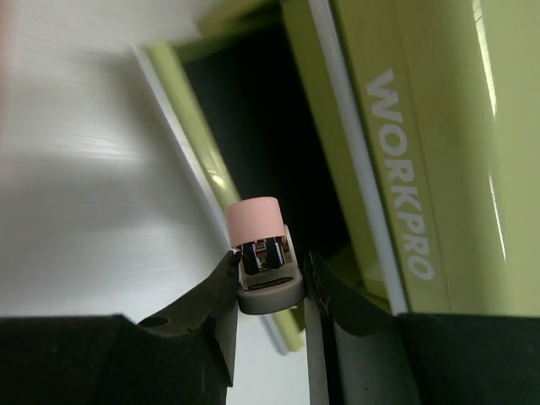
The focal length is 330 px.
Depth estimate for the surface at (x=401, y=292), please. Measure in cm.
~24.2 cm
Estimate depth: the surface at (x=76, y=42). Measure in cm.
~22.2 cm
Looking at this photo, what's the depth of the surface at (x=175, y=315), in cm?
~7.7 cm
